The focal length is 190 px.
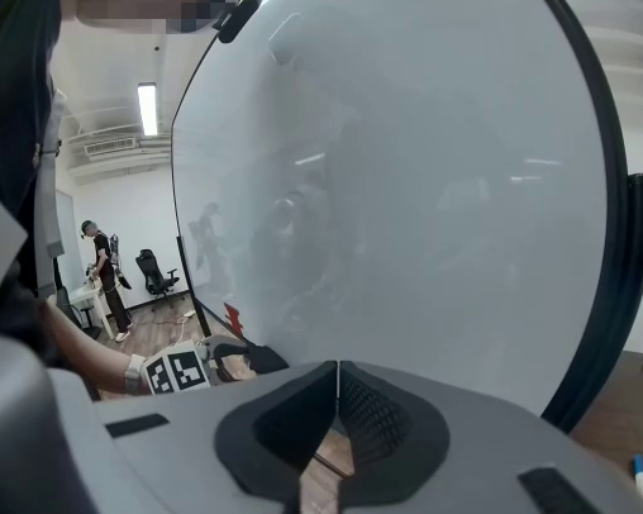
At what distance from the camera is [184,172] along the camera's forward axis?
629mm

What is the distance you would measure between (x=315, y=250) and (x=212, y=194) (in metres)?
0.37

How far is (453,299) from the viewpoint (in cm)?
13.6

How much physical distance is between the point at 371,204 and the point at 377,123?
0.08m

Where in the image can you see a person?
(103, 276)

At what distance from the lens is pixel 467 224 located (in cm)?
12.1

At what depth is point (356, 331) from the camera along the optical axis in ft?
0.71

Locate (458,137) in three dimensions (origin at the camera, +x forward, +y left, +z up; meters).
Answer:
(0.111, -0.100, 0.093)

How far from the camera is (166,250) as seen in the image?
3.19 m

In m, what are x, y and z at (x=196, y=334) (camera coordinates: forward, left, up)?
(2.301, 1.743, -1.033)

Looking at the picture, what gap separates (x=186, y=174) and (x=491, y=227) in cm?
83.5

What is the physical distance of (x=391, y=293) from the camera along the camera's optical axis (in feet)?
0.58

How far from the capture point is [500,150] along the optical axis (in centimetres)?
9.3

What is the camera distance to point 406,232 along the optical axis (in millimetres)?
156

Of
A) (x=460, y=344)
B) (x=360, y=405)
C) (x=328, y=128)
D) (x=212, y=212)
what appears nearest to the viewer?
(x=360, y=405)

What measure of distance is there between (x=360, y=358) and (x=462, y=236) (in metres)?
0.19

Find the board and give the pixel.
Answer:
(417,182)

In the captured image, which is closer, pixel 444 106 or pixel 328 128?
pixel 444 106

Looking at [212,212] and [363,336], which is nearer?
[363,336]
